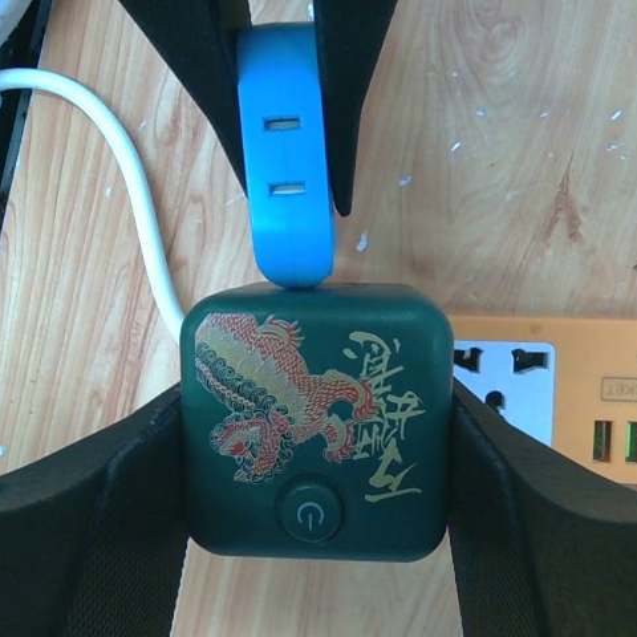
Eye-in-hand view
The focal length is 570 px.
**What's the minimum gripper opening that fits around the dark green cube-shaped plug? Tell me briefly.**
About 5.3 centimetres across.

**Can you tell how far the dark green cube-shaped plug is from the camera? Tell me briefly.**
Roughly 11.2 centimetres from the viewpoint.

